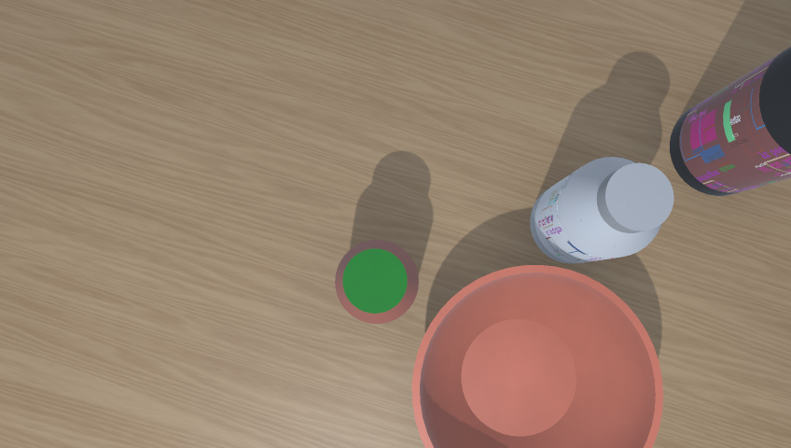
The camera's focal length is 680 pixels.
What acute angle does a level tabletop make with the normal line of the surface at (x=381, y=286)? 90°.
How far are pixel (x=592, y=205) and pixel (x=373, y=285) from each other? 11cm.
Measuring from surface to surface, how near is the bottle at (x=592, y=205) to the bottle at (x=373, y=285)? 8cm.
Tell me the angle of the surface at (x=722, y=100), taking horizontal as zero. 90°.
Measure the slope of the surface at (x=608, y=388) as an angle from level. 58°.
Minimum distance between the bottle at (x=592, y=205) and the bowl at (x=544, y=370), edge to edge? 1cm.
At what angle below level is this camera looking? 85°.
